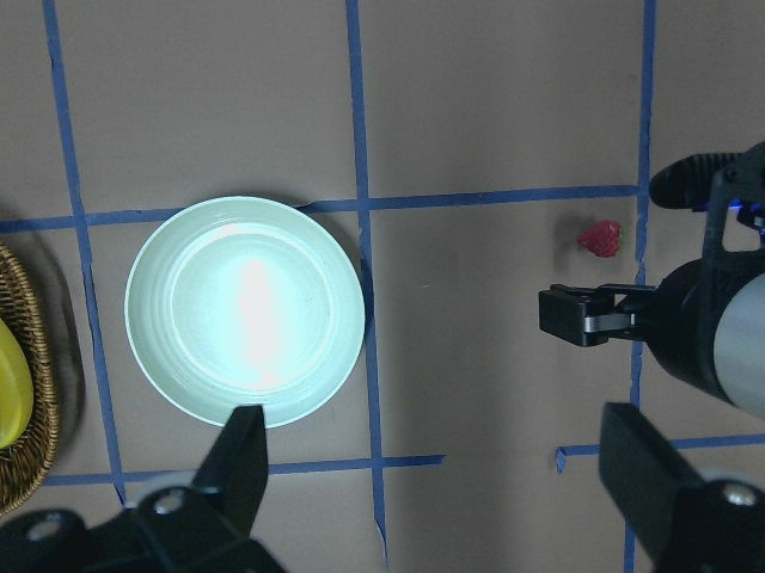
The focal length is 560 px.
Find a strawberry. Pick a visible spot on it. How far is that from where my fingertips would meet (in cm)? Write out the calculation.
Where the fingertips would meet: pixel (432, 419), depth ≈ 15.9 cm
Strawberry: pixel (601, 238), depth ≈ 45.1 cm
Forward = object depth - fingertip depth = 45.1 - 15.9 = 29.2 cm
Right of the fingertips ≈ 15.8 cm
Down from the fingertips ≈ -7.6 cm
Total distance = sqrt(forward^2 + right^2 + down^2) = sqrt(29.2^2 + 15.8^2 + (-7.6)^2) = 34.1 cm
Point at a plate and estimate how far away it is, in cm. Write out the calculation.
Location: (245, 303)
Edge pixels: (124, 312), (363, 312)
Apparent size = 363 - 124 = 239 px
Real size ≈ 19.7 cm
Distance = focal length * real size / apparent size = 560 * 19.7 / 239 = 46.2 cm
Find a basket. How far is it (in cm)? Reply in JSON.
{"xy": [28, 458], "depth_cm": 48.2}
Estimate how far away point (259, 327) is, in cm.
48.3
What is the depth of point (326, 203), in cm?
47.0
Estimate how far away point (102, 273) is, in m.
0.476
